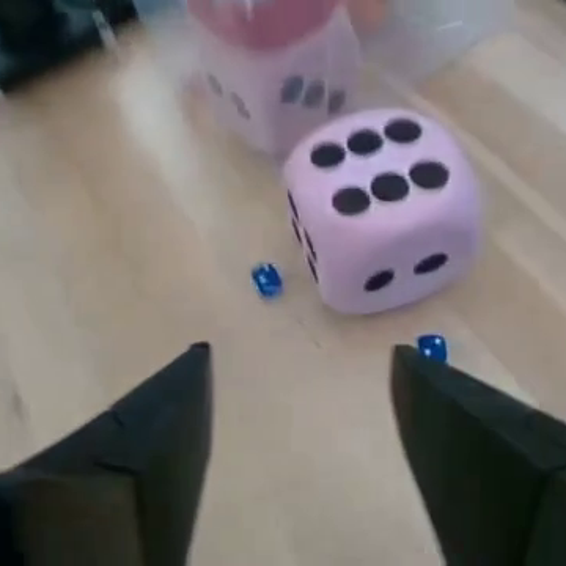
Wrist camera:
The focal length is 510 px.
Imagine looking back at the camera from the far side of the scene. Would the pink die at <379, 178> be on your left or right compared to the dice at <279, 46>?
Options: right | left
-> left
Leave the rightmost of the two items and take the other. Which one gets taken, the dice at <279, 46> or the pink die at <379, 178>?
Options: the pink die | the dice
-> the dice
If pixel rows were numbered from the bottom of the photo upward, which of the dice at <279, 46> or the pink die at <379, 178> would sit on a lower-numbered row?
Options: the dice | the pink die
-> the pink die
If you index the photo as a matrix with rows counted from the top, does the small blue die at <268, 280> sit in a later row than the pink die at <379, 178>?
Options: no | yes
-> yes
